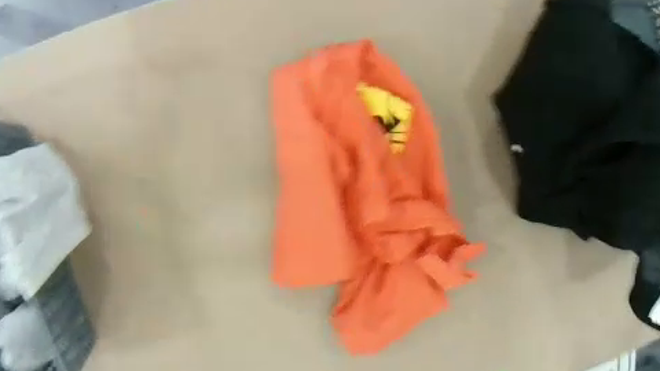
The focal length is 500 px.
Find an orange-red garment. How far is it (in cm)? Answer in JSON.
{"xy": [369, 195], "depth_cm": 48.6}
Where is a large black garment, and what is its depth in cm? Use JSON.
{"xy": [609, 146], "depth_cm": 45.0}
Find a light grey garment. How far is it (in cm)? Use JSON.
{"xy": [10, 243], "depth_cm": 38.5}
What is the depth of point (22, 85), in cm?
47.5
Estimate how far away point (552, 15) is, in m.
0.440
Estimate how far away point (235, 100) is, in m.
0.514
